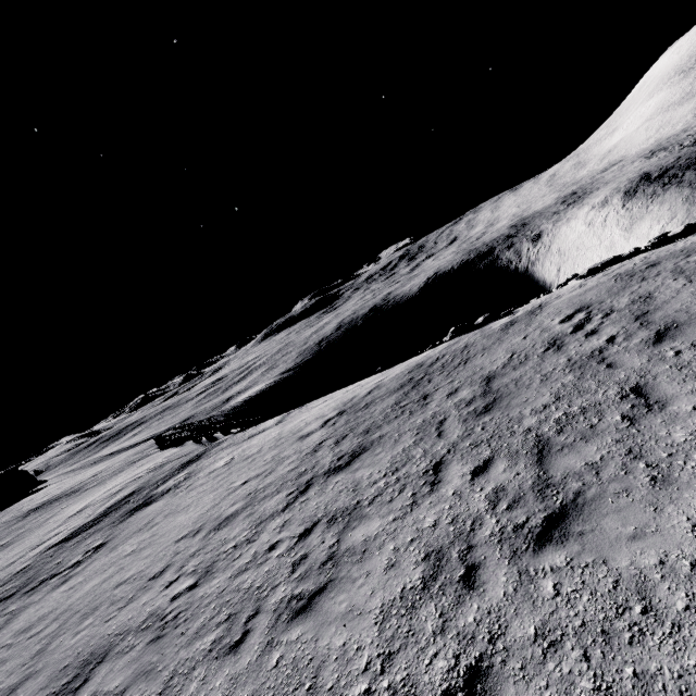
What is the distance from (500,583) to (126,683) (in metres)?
7.08

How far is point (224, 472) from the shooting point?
50.2 ft

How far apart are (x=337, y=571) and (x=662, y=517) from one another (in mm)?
4946

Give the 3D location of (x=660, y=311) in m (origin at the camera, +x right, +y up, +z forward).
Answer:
(8.04, 0.94, 8.95)

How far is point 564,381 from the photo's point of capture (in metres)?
8.21

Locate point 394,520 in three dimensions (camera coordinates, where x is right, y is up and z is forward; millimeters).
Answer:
(901, -3359, 6781)

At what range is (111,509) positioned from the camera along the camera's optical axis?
64.8 ft

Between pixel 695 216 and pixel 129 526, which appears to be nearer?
pixel 129 526

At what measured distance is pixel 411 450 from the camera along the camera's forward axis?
8859 millimetres

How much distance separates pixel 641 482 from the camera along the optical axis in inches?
193

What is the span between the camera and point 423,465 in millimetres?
7969

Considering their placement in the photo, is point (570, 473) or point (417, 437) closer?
point (570, 473)

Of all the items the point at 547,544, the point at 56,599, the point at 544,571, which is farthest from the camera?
the point at 56,599

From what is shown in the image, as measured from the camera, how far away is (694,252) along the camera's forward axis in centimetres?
1160

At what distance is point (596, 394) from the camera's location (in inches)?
283

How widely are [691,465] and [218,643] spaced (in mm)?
8006

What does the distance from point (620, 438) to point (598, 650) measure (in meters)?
3.43

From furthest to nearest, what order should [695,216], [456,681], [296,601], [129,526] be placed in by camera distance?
1. [695,216]
2. [129,526]
3. [296,601]
4. [456,681]

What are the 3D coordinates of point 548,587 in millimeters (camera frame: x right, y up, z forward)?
(2446, -2923, 4242)

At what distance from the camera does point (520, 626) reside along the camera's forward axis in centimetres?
401

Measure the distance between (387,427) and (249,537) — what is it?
192 inches

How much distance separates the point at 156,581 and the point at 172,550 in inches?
49.3

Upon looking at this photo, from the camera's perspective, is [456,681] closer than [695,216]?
Yes
